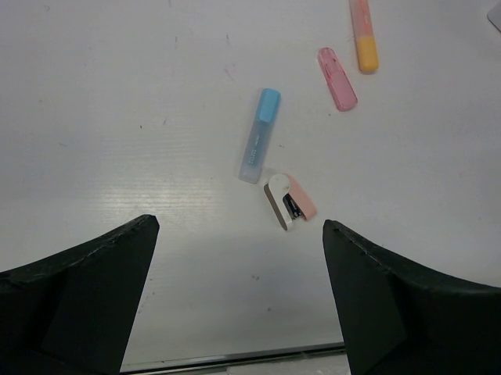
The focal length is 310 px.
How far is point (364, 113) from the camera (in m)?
0.40
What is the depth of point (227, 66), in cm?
38.0
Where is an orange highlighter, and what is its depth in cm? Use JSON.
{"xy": [363, 35], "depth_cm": 39.6}
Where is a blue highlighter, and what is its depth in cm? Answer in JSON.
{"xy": [258, 137], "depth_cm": 36.3}
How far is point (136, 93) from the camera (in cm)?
36.0
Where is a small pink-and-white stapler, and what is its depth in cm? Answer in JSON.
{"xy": [288, 201], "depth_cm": 34.9}
